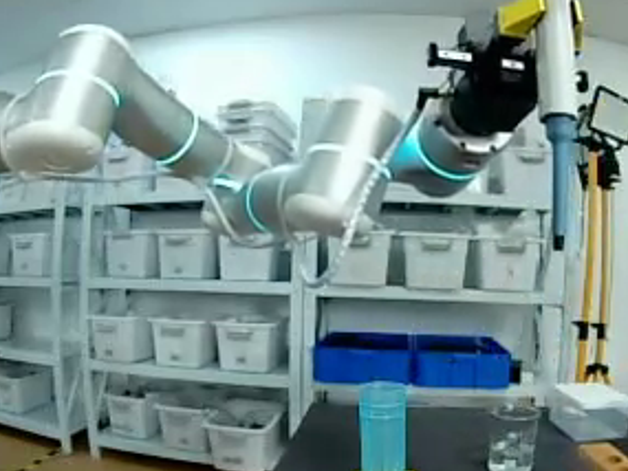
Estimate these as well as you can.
Relative to the camera, is the spot at (256, 18) nearer than the spot at (307, 133)? (yes/no)
No
The spot at (342, 318) or the spot at (197, 417), farther from camera?
The spot at (342, 318)
what is distance of the spot at (124, 324) to the camera
2.11 m
camera to the spot at (410, 364) distance pls
1.90 m
Estimate the distance that separates the spot at (197, 417) and the spot at (67, 384).
1.04 m
What distance separates the spot at (67, 384) from the camera?
2.42 m
Tell me the distance between the spot at (342, 318) and the spot at (124, 324).
1.16 m
